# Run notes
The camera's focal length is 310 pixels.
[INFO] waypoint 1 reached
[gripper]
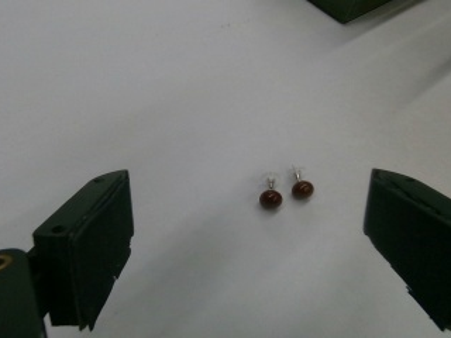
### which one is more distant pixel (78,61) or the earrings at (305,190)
pixel (78,61)

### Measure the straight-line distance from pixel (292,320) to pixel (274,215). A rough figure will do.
49 mm

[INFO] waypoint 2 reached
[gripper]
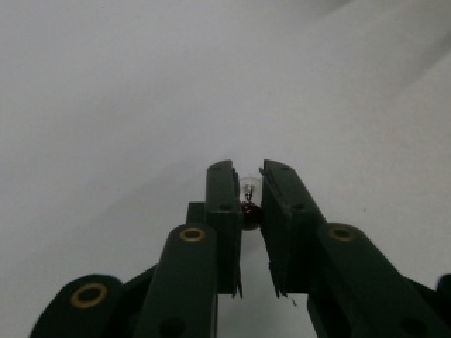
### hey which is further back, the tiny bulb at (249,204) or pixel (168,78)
pixel (168,78)

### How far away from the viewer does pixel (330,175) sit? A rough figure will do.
143 mm

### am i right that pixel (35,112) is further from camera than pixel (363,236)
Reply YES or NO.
YES

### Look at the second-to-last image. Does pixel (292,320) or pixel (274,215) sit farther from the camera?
pixel (274,215)

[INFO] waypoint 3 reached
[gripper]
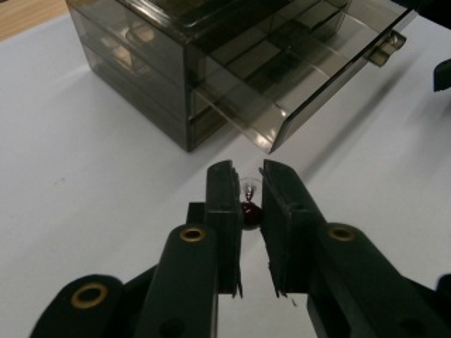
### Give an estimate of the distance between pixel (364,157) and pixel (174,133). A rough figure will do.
161 mm

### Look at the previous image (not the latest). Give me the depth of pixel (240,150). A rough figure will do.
145 mm

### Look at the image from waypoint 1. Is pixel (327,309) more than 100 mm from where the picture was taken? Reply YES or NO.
YES

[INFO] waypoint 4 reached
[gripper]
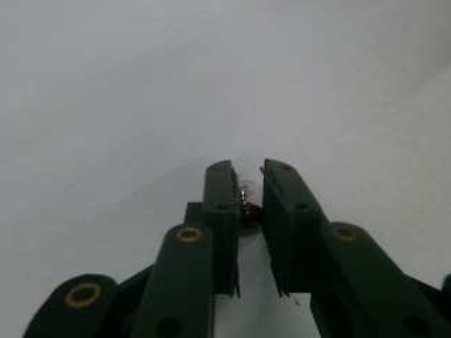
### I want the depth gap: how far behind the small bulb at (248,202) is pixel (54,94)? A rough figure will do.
28 mm

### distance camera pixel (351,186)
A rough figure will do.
120 mm

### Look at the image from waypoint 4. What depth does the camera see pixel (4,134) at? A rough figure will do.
114 mm

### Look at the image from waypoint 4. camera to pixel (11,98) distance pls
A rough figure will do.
121 mm

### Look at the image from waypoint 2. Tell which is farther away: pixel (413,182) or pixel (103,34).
pixel (103,34)

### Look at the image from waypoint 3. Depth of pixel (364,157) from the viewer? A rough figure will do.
262 mm

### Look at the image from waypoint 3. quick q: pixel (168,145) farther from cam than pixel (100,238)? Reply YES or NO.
YES

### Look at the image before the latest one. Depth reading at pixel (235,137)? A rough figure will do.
260 mm

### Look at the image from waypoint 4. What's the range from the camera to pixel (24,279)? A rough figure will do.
95 mm

